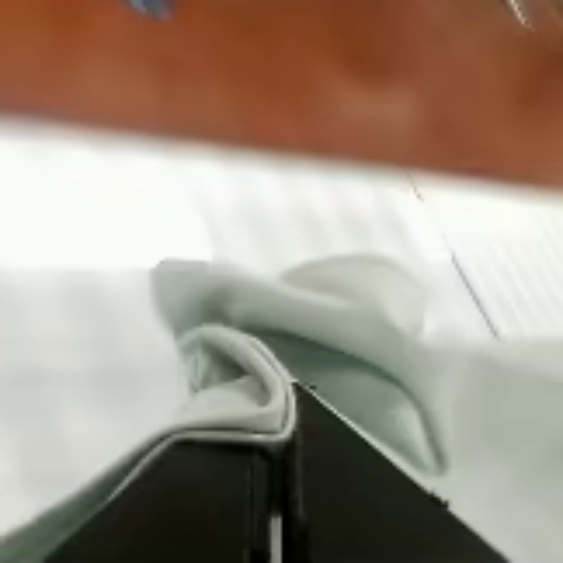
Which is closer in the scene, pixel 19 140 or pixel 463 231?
pixel 19 140

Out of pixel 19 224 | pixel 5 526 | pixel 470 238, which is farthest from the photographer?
pixel 470 238

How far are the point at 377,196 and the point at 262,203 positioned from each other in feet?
0.690

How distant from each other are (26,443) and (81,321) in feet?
0.386

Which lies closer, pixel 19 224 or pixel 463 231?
pixel 19 224

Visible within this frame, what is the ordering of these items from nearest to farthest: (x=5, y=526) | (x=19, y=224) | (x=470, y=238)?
(x=5, y=526) < (x=19, y=224) < (x=470, y=238)

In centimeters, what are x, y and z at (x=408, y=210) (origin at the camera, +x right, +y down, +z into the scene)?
(16.4, -9.2, 107.8)

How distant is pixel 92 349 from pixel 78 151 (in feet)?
0.687

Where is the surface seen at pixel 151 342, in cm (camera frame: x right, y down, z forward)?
(-10.9, 5.1, 70.0)

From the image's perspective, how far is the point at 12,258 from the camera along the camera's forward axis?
2.168 feet

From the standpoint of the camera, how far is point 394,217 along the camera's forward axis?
1.048 m

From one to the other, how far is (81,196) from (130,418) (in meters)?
0.213

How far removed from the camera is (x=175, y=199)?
0.815 meters

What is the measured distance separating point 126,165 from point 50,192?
0.327 feet

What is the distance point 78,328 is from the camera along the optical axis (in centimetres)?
66.4

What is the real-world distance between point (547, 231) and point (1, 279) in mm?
913

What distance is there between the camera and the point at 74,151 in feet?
2.520

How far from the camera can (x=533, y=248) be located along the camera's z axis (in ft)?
4.062

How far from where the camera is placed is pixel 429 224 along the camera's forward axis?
1.089 metres

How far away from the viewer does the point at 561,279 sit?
123.2 centimetres

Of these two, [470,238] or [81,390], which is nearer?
[81,390]

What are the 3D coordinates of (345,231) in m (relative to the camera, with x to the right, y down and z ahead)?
(0.074, -0.058, 0.966)

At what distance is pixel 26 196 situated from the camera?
702 mm
